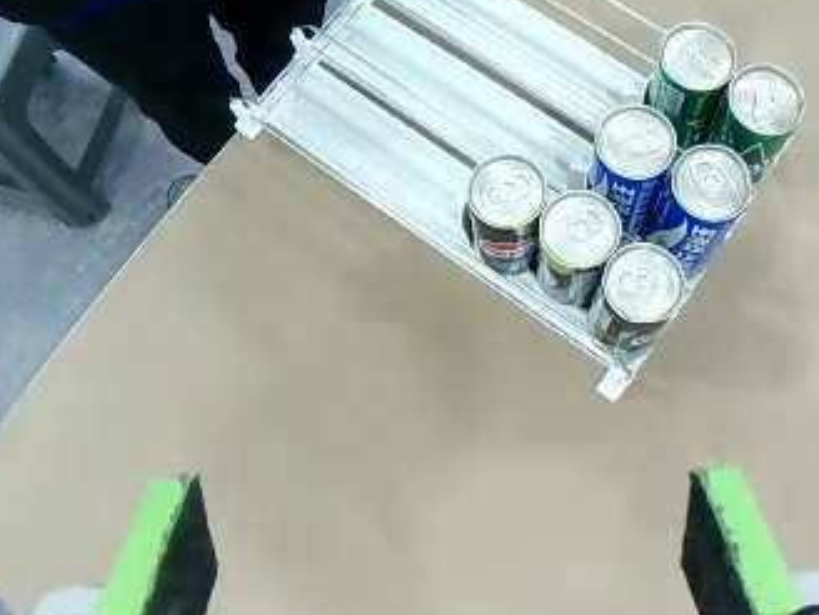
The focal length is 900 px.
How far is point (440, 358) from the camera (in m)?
0.67
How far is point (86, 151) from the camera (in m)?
1.66
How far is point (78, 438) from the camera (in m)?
0.66
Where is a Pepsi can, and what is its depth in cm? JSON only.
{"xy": [705, 201], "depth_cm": 53.9}
